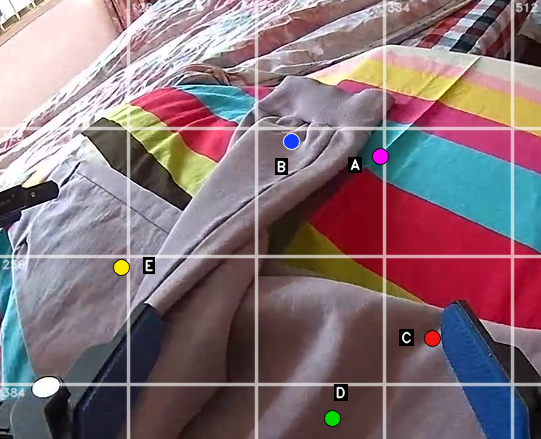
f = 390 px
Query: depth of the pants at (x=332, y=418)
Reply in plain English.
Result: I'd say 17.1 cm.
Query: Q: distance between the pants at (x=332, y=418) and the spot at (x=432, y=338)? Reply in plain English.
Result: ~6.5 cm
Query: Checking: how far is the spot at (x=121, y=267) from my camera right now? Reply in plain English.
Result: It's roughly 30.3 cm from the lens.
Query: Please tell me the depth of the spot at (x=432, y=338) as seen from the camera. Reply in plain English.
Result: That's 17.8 cm.
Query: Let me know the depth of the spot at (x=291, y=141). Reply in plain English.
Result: Close to 31.8 cm.
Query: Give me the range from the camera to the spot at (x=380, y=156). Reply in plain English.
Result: Estimated at 29.8 cm.
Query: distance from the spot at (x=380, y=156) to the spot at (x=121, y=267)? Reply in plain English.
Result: Roughly 23.2 cm.
